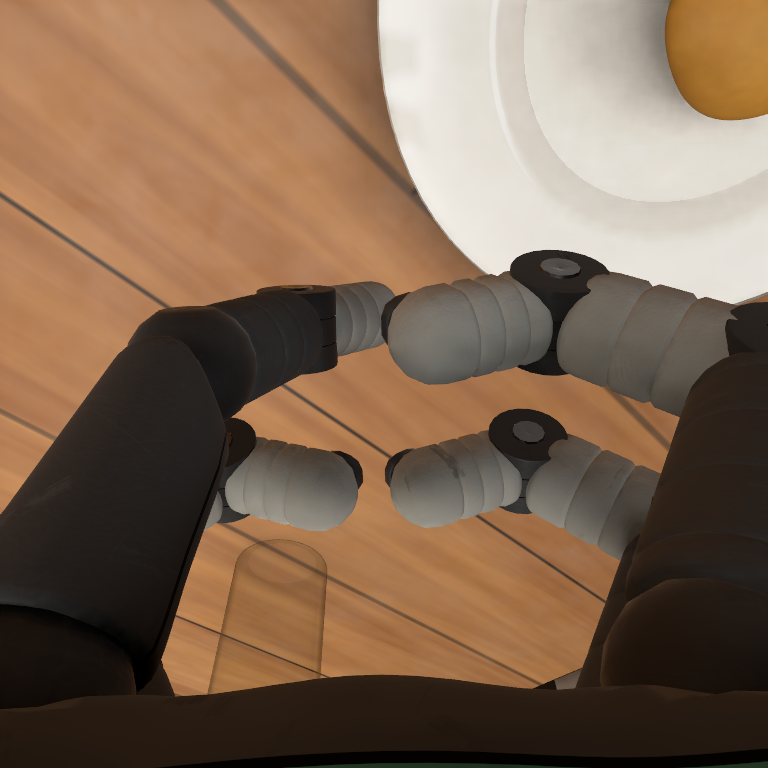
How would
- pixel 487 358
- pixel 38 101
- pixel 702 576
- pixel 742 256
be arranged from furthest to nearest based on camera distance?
pixel 742 256 → pixel 38 101 → pixel 487 358 → pixel 702 576

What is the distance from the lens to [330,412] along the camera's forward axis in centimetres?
33.7

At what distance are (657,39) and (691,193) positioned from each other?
2.73 inches

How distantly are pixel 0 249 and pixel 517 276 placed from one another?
27.8cm

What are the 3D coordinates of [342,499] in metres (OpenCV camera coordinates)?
(-0.008, 0.022, 0.108)

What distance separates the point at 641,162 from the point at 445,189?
8.9 cm

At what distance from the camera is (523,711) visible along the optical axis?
0.037 meters

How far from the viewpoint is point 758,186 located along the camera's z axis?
25.0 centimetres

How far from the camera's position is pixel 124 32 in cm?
21.6

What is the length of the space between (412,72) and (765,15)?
116 mm

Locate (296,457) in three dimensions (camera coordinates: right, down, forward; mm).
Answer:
(-18, 15, 111)

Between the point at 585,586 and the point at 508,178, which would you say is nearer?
the point at 508,178

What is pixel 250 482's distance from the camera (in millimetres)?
109

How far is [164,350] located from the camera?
0.072 meters

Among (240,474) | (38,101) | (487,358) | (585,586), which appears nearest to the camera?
(487,358)

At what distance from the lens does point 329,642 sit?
506mm

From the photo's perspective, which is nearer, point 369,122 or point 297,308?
point 297,308

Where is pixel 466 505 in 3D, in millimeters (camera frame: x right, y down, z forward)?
(16, 24, 109)

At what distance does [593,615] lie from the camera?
488mm

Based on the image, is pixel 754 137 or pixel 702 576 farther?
pixel 754 137

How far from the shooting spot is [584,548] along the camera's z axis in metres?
0.428

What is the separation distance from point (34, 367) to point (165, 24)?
0.197m

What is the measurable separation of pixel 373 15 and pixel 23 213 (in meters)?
0.181
